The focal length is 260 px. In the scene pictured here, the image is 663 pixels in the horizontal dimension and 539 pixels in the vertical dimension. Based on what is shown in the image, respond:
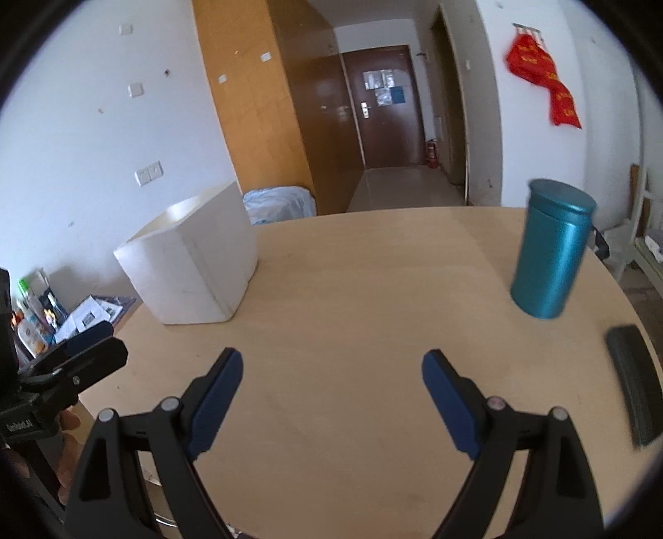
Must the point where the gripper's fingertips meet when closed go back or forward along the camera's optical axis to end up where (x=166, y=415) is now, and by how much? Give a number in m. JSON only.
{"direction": "back", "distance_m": 0.070}

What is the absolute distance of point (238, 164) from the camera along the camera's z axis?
5.384 feet

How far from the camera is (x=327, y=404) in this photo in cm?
21.7

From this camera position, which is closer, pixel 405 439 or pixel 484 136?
pixel 405 439

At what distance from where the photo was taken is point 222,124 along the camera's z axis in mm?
1440

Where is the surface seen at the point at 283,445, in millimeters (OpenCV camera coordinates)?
(-43, 145, 189)

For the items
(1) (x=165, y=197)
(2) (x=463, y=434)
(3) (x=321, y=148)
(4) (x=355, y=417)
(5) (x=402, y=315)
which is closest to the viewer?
(2) (x=463, y=434)

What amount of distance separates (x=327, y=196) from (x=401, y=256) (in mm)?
1676

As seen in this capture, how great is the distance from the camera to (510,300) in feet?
0.860

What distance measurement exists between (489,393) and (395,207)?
238.9cm

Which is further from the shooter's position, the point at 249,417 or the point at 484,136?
the point at 484,136

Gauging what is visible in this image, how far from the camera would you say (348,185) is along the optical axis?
2.636m

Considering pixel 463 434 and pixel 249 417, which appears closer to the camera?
pixel 463 434

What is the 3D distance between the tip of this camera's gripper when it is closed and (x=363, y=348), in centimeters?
14.0

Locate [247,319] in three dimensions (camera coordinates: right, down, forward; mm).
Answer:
(-118, 52, 340)

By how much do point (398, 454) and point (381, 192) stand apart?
294.7 cm

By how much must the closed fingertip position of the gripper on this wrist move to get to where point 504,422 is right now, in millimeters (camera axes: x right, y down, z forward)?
(52, 7, -73)

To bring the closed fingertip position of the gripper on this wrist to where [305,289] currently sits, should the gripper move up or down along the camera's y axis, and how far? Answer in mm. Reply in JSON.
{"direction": "up", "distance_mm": 26}

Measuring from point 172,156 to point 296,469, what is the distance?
155.2 cm

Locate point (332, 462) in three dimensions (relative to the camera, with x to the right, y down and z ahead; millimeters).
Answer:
(1, 147, 170)

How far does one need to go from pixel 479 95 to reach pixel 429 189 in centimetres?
149.7

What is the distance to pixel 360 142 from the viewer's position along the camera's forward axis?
3.492 metres

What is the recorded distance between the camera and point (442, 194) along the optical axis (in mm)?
2459

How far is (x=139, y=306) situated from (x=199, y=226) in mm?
328

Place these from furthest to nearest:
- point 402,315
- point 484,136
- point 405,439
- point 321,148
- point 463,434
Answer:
1. point 321,148
2. point 484,136
3. point 402,315
4. point 405,439
5. point 463,434

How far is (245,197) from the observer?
68.05 inches

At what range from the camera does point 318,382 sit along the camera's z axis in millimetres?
239
